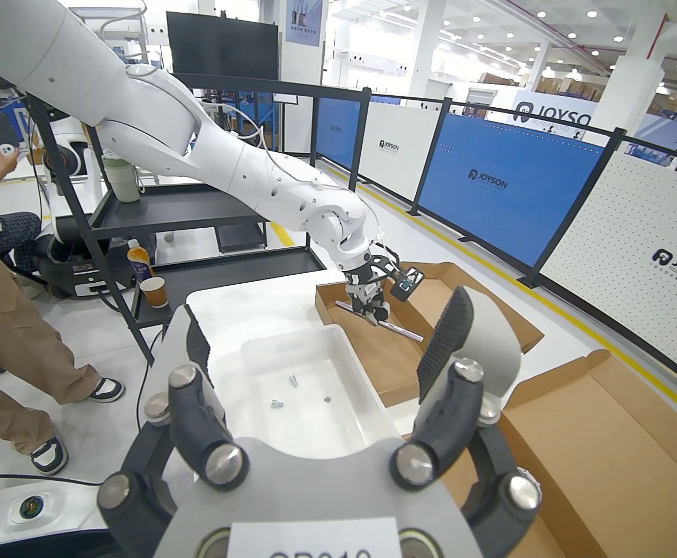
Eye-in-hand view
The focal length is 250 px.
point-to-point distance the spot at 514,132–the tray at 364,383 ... 2.09 meters
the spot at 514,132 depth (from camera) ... 1.69 meters
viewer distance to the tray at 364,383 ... 0.42 meters
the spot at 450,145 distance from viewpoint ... 2.12 meters
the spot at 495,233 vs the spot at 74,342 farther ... the spot at 495,233
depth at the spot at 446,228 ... 2.38 meters
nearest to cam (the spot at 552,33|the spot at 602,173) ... the spot at 602,173
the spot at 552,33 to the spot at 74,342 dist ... 5.89 meters
